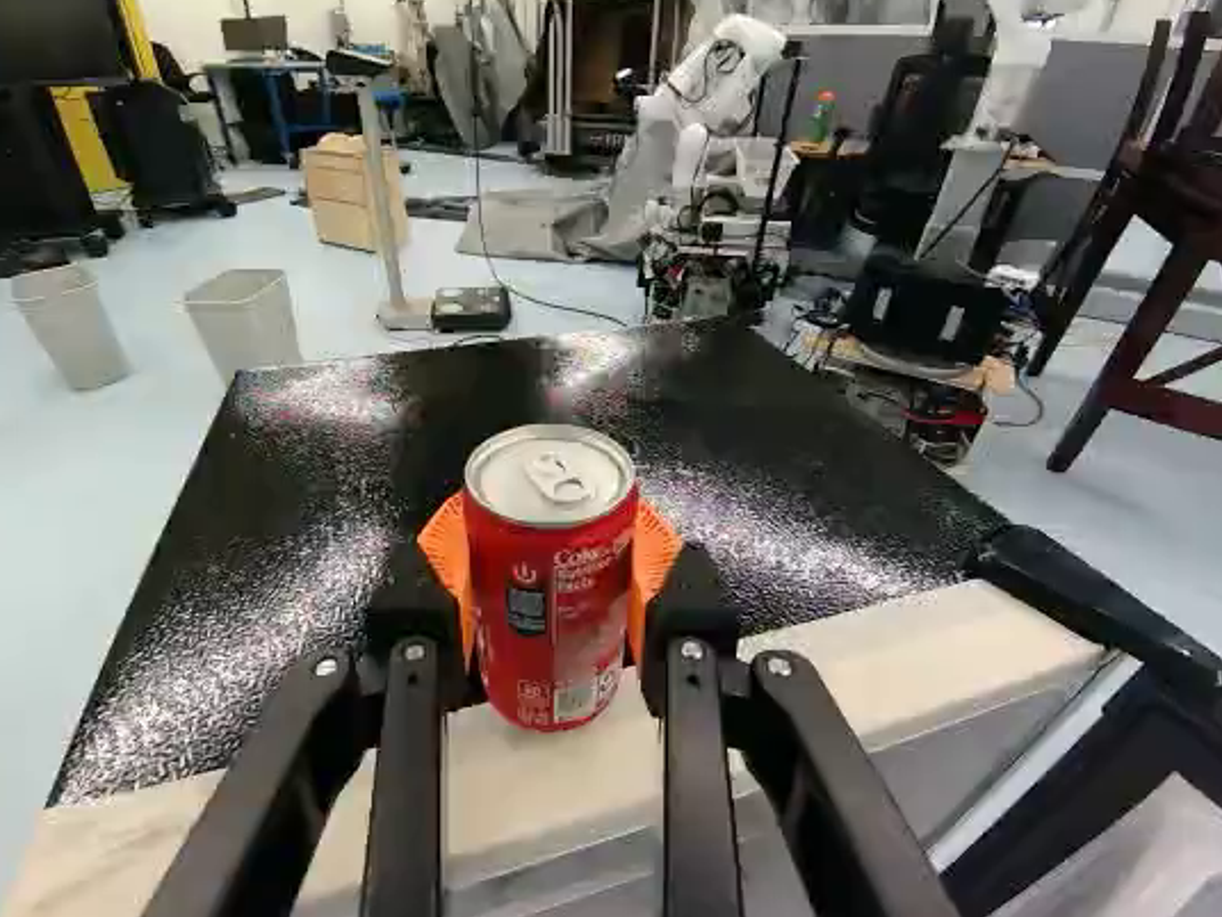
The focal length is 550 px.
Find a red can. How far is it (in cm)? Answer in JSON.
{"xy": [548, 487], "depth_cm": 16.9}
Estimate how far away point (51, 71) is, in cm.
254.8
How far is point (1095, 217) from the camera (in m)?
1.834
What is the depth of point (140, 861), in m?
0.181
